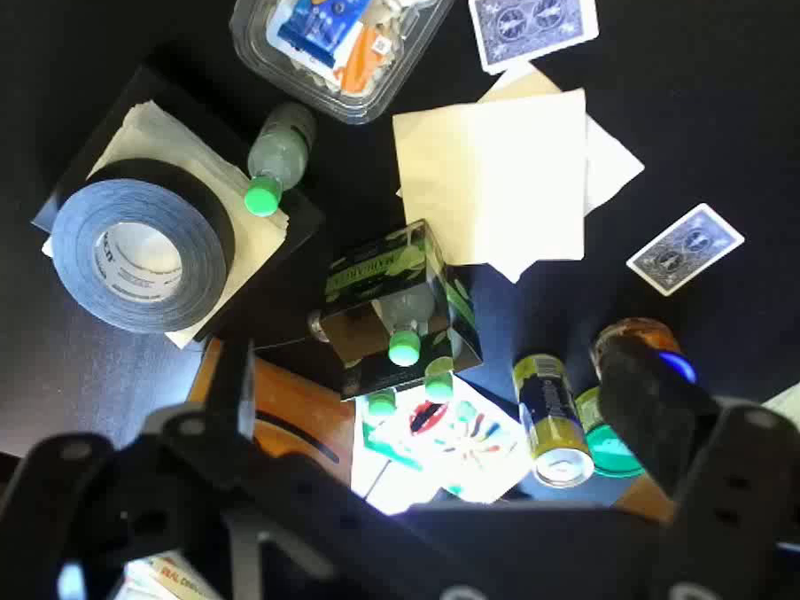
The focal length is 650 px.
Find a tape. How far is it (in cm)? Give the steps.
Pixel: (137, 279)
Edge pixels: (57, 216), (227, 273)
Size in the image = √((227 − 57)² + (273 − 216)²) = 179 px
Physical size ≈ 15.1 cm
Distance from the camera = focal length × physical size ÷ size in the image = 650 × 15.1 ÷ 179 = 54.8 cm
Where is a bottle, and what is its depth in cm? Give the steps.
Pixel: (279, 153)
Edge pixels: (250, 150), (303, 168)
Size in the image = √((303 − 250)² + (168 − 150)²) = 56 px
Physical size ≈ 4.5 cm
Distance from the camera = focal length × physical size ÷ size in the image = 650 × 4.5 ÷ 56 = 52.2 cm
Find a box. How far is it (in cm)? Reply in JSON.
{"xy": [393, 264], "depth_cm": 61.3}
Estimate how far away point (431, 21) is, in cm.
49.6
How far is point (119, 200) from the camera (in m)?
0.537
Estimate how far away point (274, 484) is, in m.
0.093
